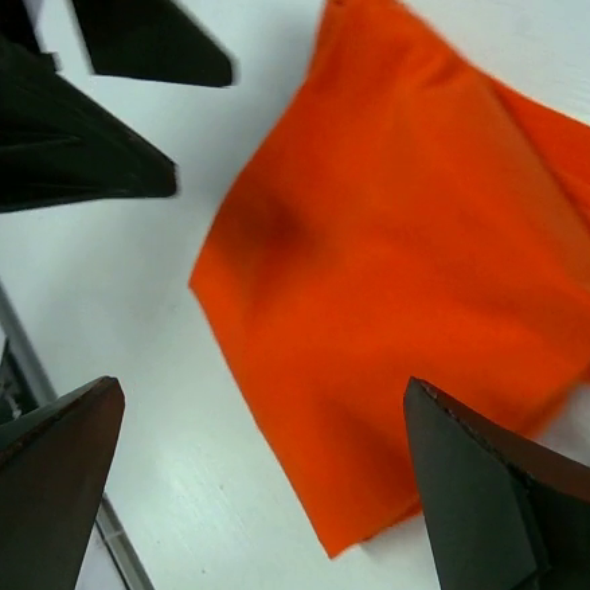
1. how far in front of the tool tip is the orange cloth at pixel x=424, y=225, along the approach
0.098 meters.
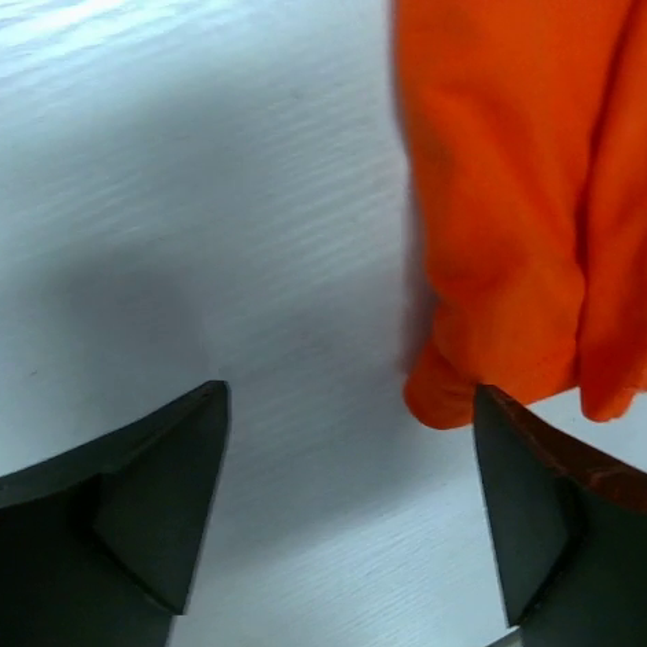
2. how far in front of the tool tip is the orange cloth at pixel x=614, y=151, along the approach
0.053 meters.
